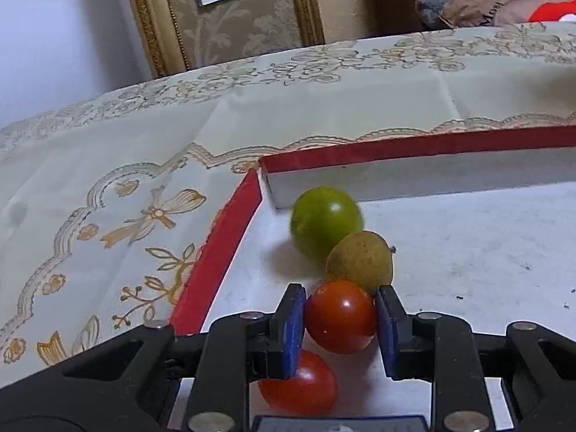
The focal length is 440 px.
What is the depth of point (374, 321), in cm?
13.7
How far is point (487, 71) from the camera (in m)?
0.375
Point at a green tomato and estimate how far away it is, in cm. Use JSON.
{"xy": [326, 214], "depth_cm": 18.8}
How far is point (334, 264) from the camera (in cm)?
16.5
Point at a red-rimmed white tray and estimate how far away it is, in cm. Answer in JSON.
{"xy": [504, 227], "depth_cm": 20.2}
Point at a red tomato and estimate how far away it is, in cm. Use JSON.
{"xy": [338, 309], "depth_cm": 13.5}
